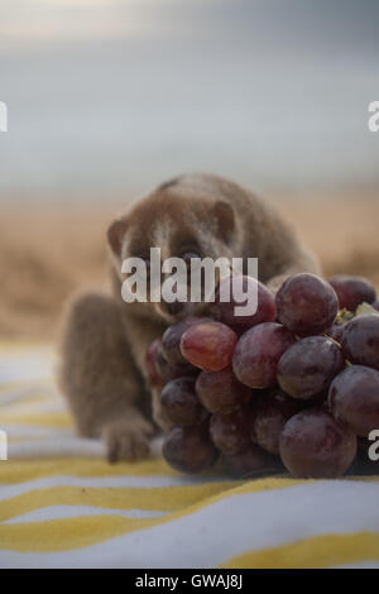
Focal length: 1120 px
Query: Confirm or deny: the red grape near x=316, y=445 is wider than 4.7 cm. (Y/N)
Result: N
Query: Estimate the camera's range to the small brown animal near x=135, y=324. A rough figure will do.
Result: Its depth is about 44 cm.
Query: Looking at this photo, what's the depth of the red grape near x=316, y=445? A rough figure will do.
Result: 32 cm or so.
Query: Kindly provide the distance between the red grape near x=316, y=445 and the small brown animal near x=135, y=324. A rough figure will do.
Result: That's roughly 14 cm.
